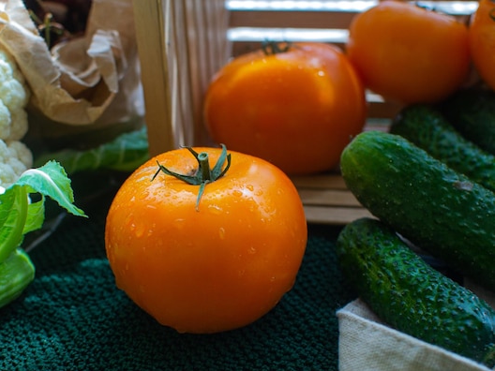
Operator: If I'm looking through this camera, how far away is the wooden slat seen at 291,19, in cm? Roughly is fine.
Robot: 59 centimetres or so.
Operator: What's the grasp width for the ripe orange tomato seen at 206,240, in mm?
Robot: Around 83 millimetres, I'd say.
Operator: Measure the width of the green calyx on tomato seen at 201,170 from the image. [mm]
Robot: I'd say 34 millimetres.
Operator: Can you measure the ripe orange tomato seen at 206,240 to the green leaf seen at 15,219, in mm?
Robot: Close to 93 millimetres.
